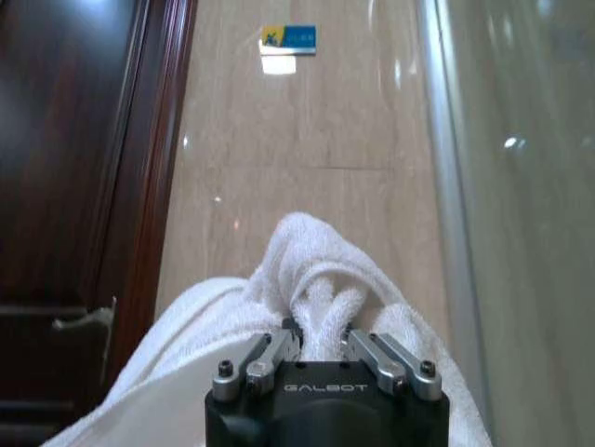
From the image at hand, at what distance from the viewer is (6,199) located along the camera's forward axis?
733mm

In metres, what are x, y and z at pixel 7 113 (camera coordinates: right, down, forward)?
(-0.779, -0.225, 0.795)

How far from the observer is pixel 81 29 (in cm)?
88.1

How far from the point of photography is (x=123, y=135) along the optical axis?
31.99 inches

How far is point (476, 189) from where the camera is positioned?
0.730 m

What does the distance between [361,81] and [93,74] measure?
762 mm

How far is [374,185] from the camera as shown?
0.738 metres

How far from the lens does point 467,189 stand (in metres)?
0.721

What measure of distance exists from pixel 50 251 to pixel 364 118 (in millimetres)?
822

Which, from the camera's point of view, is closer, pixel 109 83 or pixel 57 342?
pixel 57 342

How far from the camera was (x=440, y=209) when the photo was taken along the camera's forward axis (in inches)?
28.01

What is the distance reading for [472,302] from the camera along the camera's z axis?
645 mm

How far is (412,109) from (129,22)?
858 mm

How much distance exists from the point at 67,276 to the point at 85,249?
0.192 feet

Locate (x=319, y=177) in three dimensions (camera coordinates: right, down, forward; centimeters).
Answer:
(4.5, -9.2, 74.8)

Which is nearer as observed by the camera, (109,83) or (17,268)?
(17,268)
